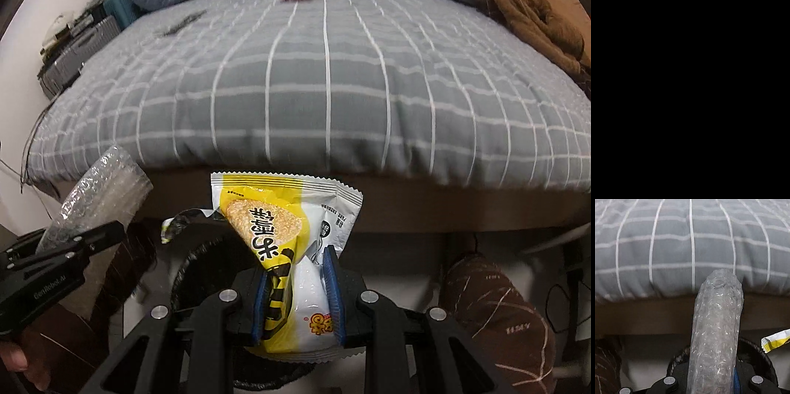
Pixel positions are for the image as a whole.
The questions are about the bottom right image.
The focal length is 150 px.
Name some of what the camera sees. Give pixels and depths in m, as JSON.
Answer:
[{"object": "black bin", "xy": [764, 357], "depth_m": 0.329}, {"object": "grey checked bed", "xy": [689, 232], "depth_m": 0.167}]

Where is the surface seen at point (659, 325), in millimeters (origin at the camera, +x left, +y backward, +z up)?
(76, -327, -65)

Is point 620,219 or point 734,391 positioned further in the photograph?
point 620,219

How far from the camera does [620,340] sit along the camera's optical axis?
589mm

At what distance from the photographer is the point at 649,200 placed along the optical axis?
21.7 centimetres

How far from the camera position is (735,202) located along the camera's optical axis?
0.229 metres

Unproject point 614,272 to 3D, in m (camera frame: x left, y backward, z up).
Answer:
(0.100, -0.168, 0.033)

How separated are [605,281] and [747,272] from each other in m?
0.181

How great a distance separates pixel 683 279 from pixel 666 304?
90 mm

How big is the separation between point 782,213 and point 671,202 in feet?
0.688

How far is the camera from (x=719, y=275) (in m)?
0.113

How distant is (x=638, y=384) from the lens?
20.42 inches

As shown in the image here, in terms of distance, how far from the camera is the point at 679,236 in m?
0.166

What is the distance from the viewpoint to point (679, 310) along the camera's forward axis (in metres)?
0.266

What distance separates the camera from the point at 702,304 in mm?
103

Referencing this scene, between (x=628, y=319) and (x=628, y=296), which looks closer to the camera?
(x=628, y=296)

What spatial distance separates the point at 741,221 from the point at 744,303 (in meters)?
0.140

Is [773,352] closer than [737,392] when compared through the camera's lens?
No
